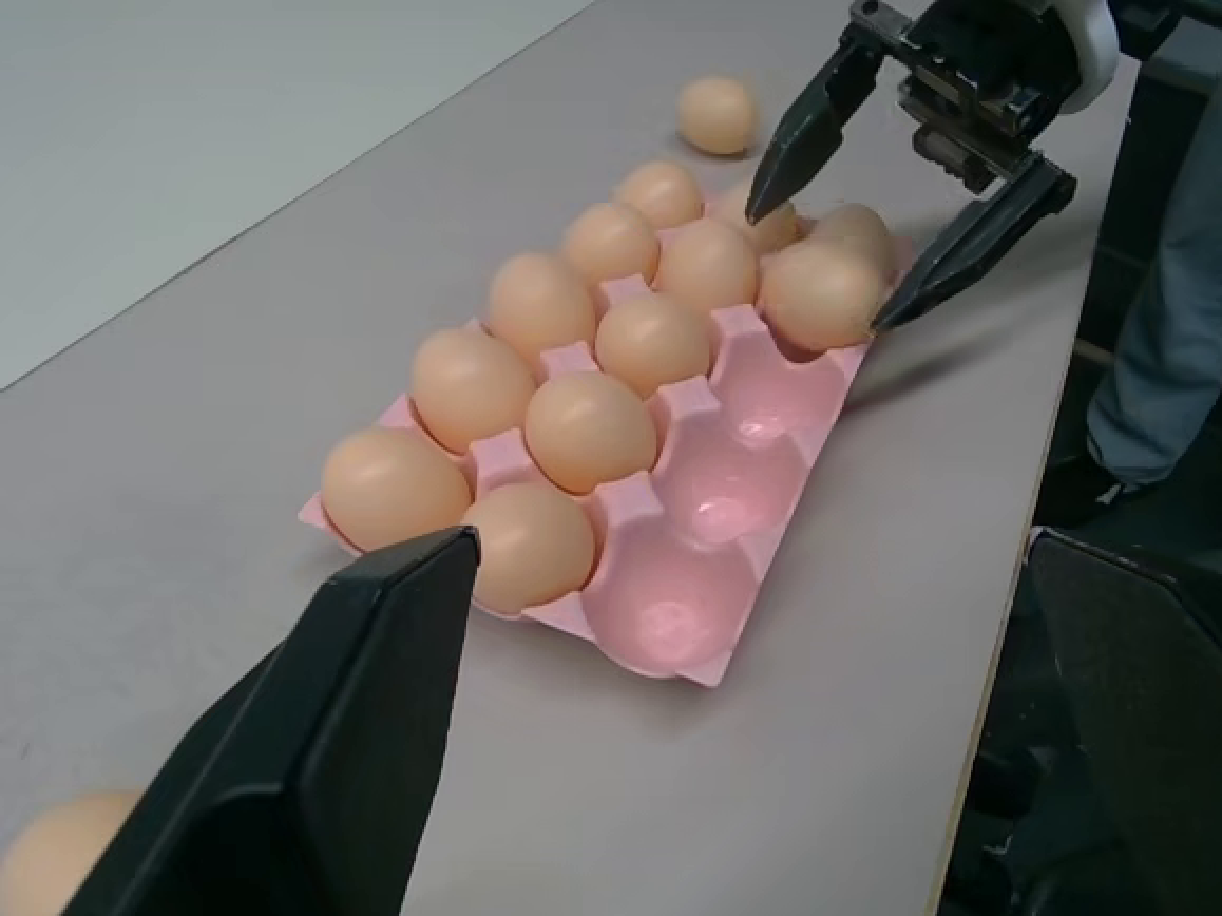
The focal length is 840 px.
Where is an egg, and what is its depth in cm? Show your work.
Pixel: (391, 486)
Endpoints: (324, 503), (454, 464)
Apparent size = √((454 − 324)² + (503 − 464)²) = 136 px
True size ≈ 3.8 cm
Distance = focal length × true size / apparent size = 840 × 3.8 / 136 = 23.5 cm
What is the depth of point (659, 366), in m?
0.274
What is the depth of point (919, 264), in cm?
28.7
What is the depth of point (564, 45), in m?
0.546
